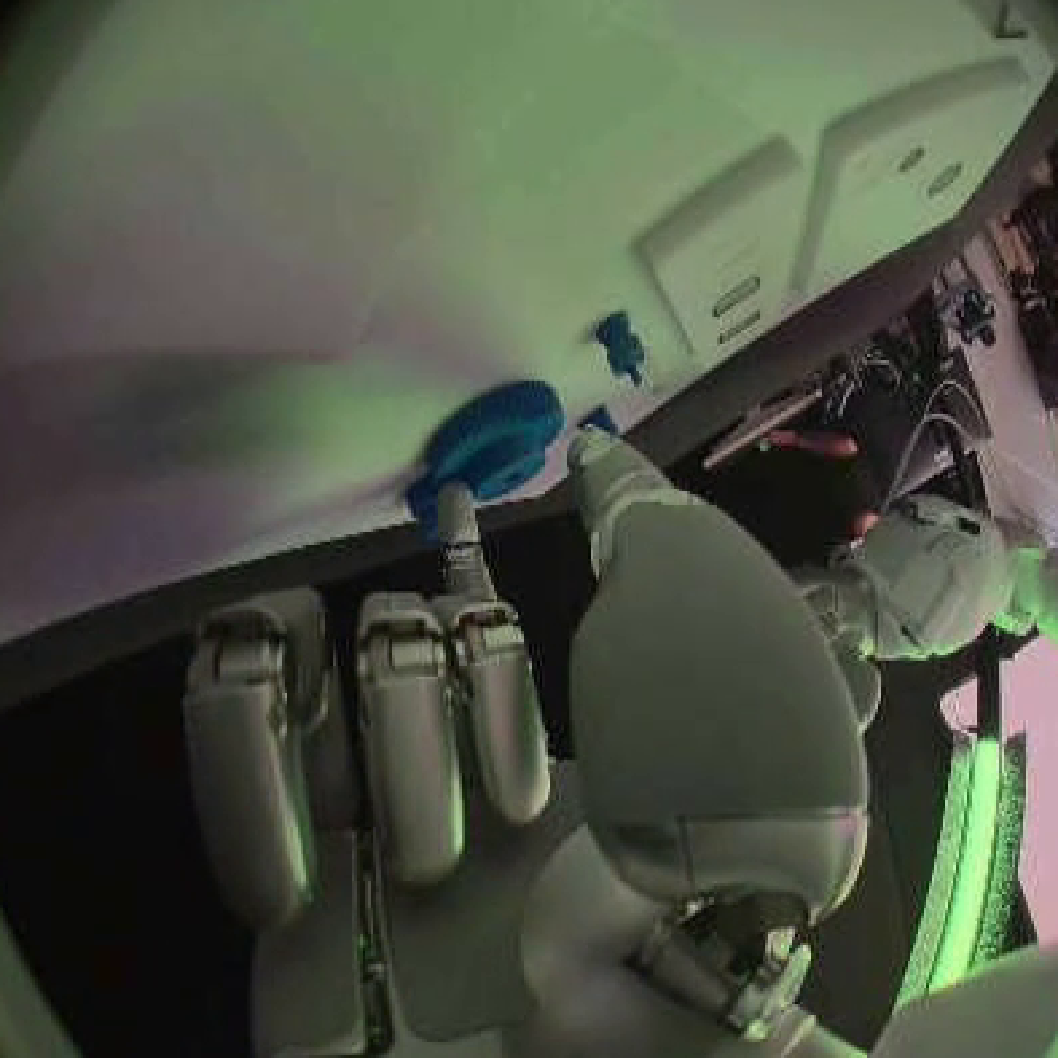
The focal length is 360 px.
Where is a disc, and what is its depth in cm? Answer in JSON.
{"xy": [490, 439], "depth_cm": 13.1}
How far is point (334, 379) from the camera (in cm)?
7.5
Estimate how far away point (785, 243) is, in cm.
10.0
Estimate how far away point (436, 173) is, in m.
0.044
